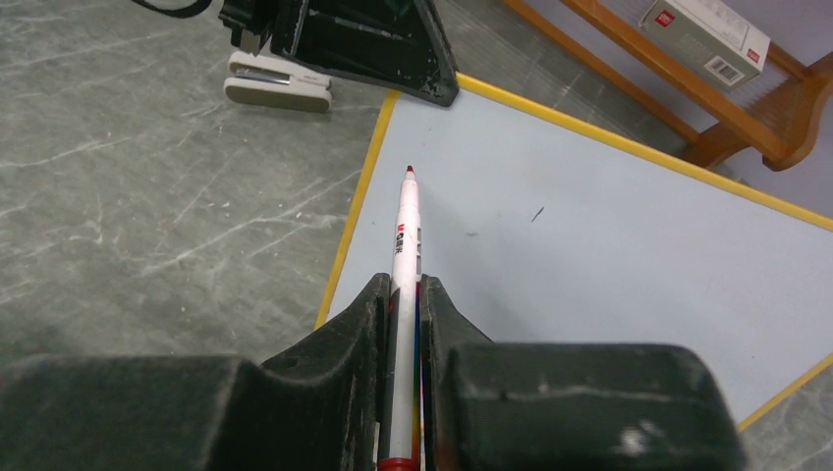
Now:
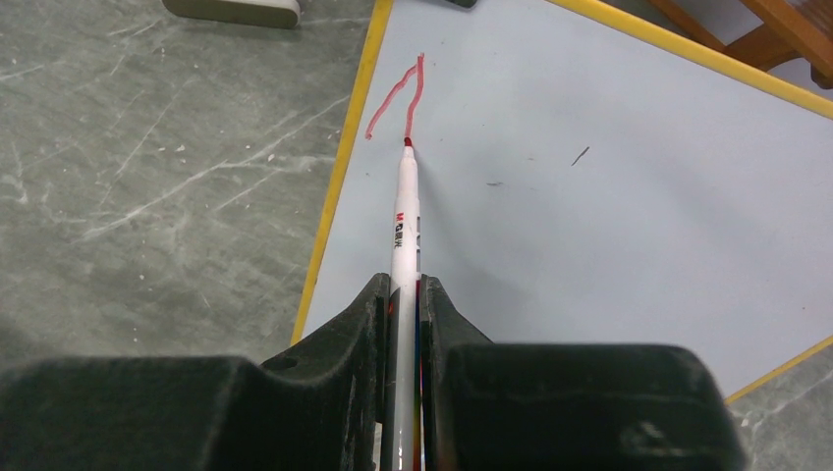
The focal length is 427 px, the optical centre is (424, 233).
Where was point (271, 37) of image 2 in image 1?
[307, 119]
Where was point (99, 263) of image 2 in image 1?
[150, 295]
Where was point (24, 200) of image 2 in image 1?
[99, 241]
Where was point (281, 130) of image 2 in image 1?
[309, 192]
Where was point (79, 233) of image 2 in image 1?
[137, 269]
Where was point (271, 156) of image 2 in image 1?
[299, 214]
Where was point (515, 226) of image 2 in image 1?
[490, 270]
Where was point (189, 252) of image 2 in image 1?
[224, 290]
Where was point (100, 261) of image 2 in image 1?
[151, 294]
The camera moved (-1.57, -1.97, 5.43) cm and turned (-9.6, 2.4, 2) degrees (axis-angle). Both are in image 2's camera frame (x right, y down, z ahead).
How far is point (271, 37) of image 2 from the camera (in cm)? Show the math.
In image 1: (307, 119)
Lens distortion: small
With the camera's turn undone = (307, 119) rotated by (9.6, -2.4, -2) degrees = (274, 41)
Shift in y = 41 - 37 = 4 px, too small to triangulate
Estimated depth: about 36.9 cm
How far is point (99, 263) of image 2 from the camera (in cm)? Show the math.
In image 1: (150, 295)
Lens distortion: small
With the camera's turn undone = (150, 295) rotated by (9.6, -2.4, -2) degrees = (129, 234)
Shift in x = 129 - 99 = 30 px
Pixels from centre = 129 - 424 = -295 px
Depth = (focal length * move right - pixels from centre * move ahead) / shift = (427 * (-1.57) - (-295) * 5.43) / 30 = (-670.39 - (-1601.85)) / 30 = 931.46 / 30 = 31.0 cm
